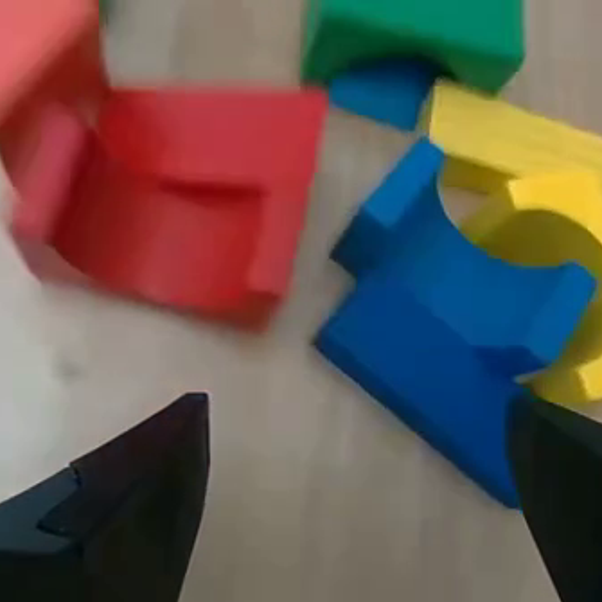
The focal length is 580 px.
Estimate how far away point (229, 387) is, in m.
0.146
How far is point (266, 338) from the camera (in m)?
0.151
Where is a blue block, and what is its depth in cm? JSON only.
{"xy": [378, 90], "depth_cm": 17.3}
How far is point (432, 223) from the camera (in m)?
0.153
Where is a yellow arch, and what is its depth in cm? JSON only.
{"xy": [541, 225], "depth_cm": 15.4}
